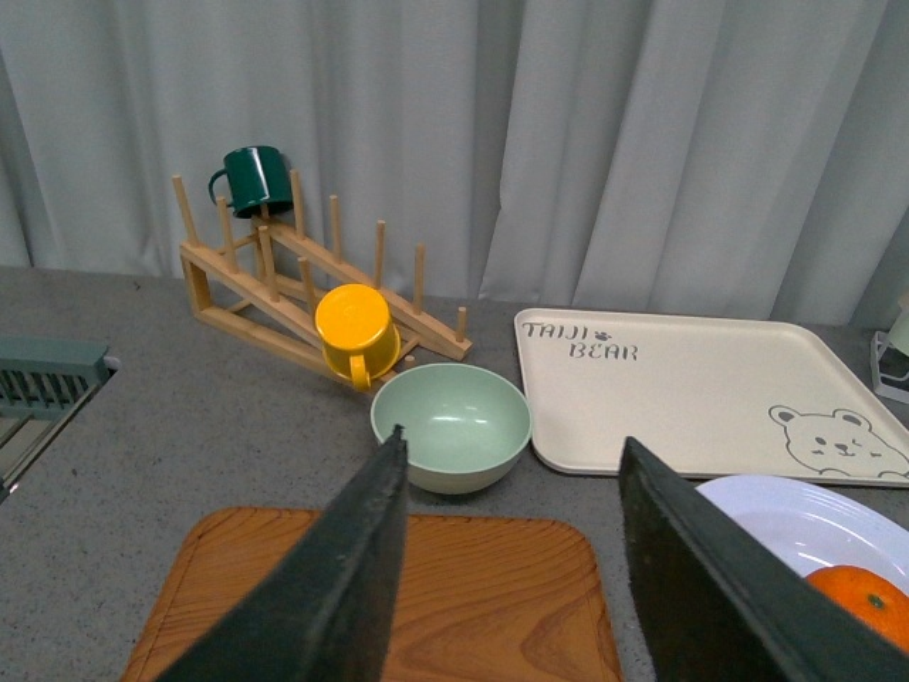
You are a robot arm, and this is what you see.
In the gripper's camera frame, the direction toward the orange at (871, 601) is down.
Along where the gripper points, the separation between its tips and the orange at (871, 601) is 5.6 in.
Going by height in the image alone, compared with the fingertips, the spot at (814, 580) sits lower.
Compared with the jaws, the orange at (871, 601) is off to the right.
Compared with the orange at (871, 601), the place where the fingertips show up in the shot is higher.
